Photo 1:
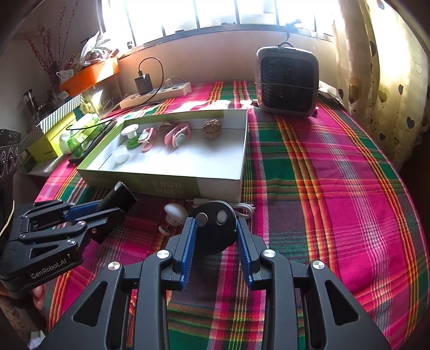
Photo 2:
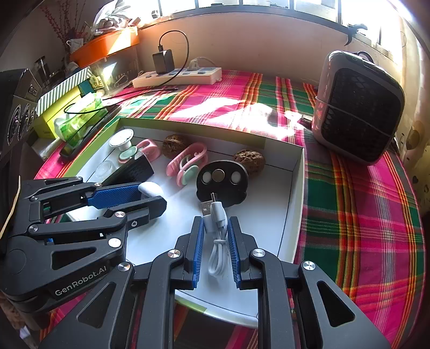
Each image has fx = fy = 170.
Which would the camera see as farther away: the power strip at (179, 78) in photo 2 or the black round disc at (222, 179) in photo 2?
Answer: power strip
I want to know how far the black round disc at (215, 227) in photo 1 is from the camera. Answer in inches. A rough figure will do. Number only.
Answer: 4
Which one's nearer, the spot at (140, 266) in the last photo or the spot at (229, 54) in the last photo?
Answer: spot at (140, 266) in the last photo
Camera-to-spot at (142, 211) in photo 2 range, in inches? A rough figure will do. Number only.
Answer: 4
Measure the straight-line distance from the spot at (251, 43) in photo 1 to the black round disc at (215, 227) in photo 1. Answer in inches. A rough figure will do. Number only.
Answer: 23
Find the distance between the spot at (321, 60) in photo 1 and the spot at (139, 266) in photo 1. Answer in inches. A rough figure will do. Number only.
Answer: 27
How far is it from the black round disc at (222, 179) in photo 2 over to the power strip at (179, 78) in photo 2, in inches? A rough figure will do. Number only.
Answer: 13
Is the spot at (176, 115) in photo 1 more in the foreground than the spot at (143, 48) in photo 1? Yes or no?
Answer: Yes.
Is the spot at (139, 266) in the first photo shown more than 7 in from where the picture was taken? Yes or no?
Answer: No.
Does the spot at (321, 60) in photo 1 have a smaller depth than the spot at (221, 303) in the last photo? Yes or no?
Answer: No.
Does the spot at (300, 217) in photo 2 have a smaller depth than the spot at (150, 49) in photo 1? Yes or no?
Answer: Yes.
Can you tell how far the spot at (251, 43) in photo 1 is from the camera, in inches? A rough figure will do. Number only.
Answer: 16
